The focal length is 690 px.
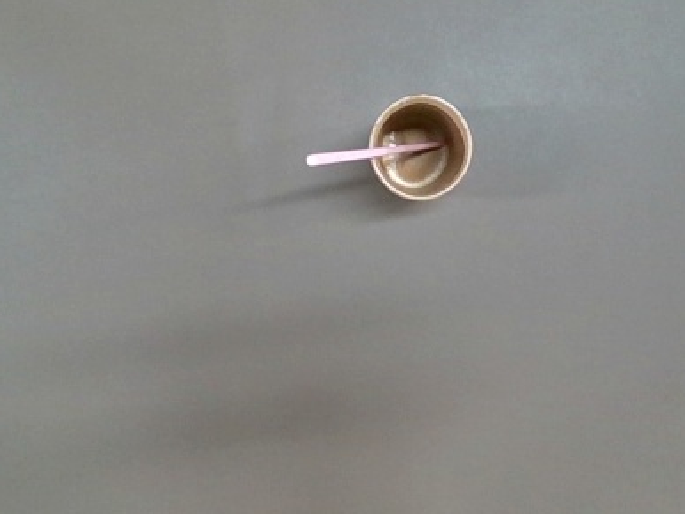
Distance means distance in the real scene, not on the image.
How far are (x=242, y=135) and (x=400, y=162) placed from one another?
154 millimetres

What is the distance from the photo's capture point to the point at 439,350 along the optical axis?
681mm

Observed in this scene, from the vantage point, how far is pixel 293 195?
26.51 inches

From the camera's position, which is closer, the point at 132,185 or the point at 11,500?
the point at 132,185

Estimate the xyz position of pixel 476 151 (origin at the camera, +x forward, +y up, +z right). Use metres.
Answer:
(0.653, 0.100, 0.128)

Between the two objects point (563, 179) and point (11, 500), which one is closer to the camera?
point (563, 179)

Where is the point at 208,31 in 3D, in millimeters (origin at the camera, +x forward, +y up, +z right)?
(660, 212, -125)

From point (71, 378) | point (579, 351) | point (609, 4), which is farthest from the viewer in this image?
point (71, 378)

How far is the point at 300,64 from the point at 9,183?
312 mm

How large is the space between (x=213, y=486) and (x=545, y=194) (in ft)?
1.488

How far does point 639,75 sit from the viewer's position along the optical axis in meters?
0.631

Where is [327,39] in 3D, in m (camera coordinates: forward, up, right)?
(0.652, 0.202, -0.013)

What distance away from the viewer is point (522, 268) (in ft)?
2.177

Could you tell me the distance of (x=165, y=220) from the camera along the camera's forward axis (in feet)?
2.254

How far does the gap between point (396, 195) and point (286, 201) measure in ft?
0.350

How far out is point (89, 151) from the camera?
68.4cm

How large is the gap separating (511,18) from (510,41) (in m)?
0.020

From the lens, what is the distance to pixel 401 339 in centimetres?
68.3

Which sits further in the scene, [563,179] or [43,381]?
[43,381]

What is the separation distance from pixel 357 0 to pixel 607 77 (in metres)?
0.243

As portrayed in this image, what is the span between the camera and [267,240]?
0.681m

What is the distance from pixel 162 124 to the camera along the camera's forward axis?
67.5 centimetres

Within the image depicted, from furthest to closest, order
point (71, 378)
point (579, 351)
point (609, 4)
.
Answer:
point (71, 378) > point (579, 351) > point (609, 4)
